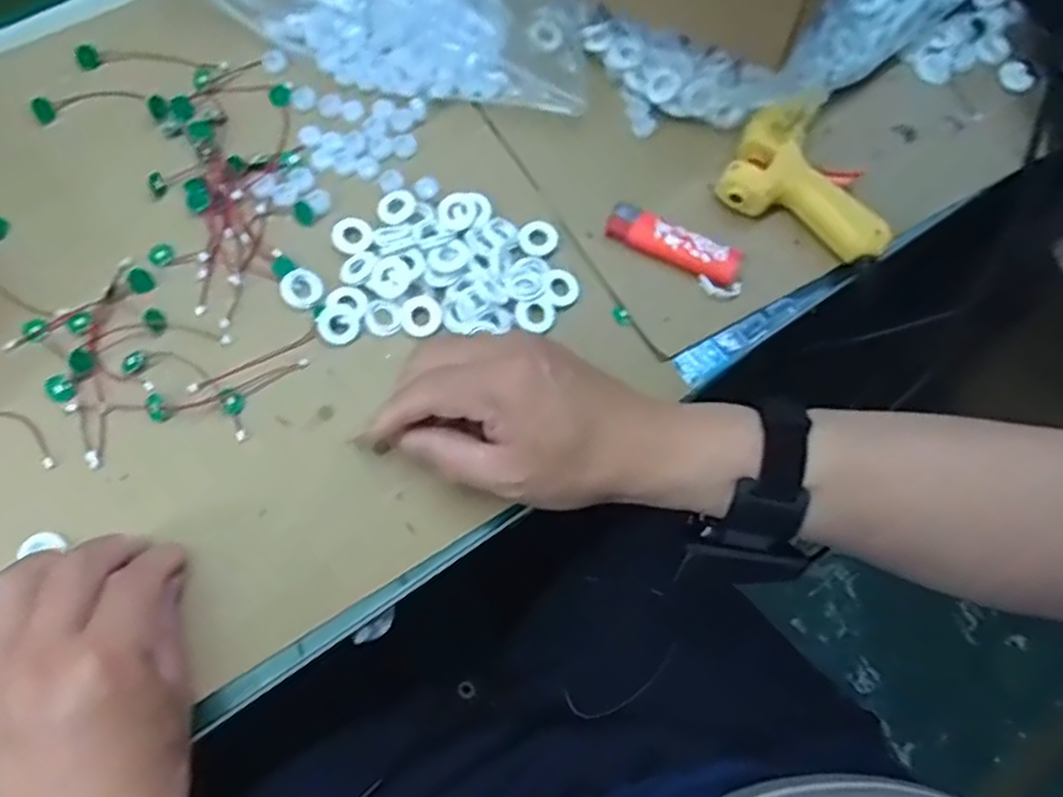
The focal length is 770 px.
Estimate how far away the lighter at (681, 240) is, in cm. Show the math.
Edges: (609, 216), (739, 273)
True span ≈ 8.6 cm
Apparent span = √((739 - 609)² + (273 - 216)²) = 142 px
Depth = focal length × true span / apparent span = 770 × 8.6 / 142 = 46.6 cm
